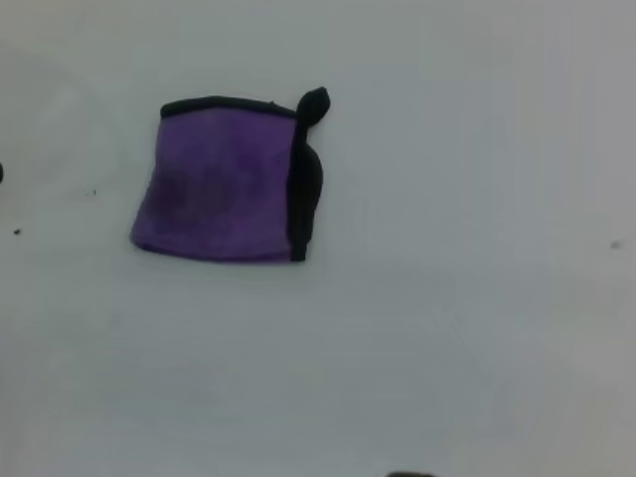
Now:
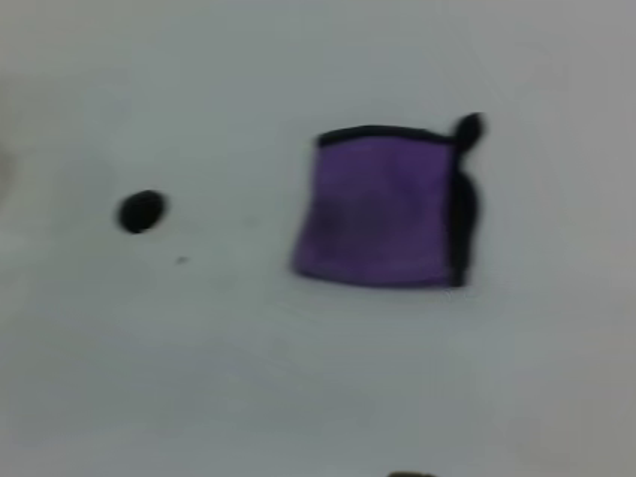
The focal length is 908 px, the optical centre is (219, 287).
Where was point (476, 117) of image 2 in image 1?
[323, 92]
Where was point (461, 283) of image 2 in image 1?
[303, 259]
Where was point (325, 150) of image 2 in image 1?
[170, 120]
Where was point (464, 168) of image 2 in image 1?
[308, 143]
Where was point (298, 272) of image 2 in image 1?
[141, 247]
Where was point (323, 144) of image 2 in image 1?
[169, 114]
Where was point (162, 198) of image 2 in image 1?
out of view
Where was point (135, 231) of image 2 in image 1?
out of view
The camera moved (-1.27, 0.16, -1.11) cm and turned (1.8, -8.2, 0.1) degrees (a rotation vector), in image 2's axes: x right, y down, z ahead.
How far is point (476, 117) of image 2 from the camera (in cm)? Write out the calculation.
Match in image 1: (323, 92)
Lens distortion: small
Without the rotation = (323, 92) rotated by (-1.8, 8.2, -0.1) degrees = (456, 117)
Shift in x = 456 − 476 = -20 px
Pixels from centre = 456 − 219 = 237 px
Depth = (focal length × move right − pixels from centre × move ahead) ÷ shift = (908 × (-1.27) − 237 × (-1.11)) ÷ (-20) = (-1153.16 − (-263.07)) ÷ (-20) = -890.09 ÷ (-20) = 44.5 cm
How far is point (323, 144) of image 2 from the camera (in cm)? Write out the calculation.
Match in image 1: (169, 114)
Lens distortion: small
Without the rotation = (169, 114) rotated by (-1.8, 8.2, -0.1) degrees = (299, 143)
Shift in x = 299 − 323 = -24 px
Pixels from centre = 299 − 219 = 80 px
Depth = (focal length × move right − pixels from centre × move ahead) ÷ shift = (908 × (-1.27) − 80 × (-1.11)) ÷ (-24) = (-1153.16 − (-88.8)) ÷ (-24) = -1064.36 ÷ (-24) = 44.3 cm
